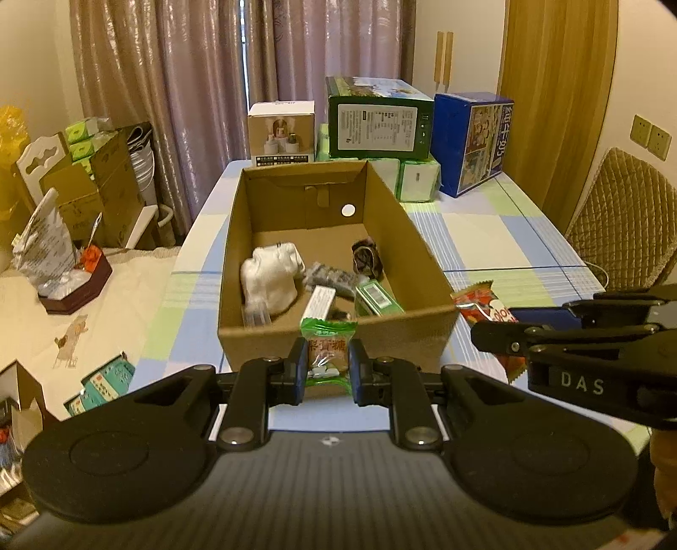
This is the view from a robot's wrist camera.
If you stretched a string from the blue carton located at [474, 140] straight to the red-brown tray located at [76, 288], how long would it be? Close to 116.1 centimetres.
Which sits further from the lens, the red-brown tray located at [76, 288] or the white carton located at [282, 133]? My answer is the red-brown tray.
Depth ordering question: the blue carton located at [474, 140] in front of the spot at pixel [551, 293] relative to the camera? no
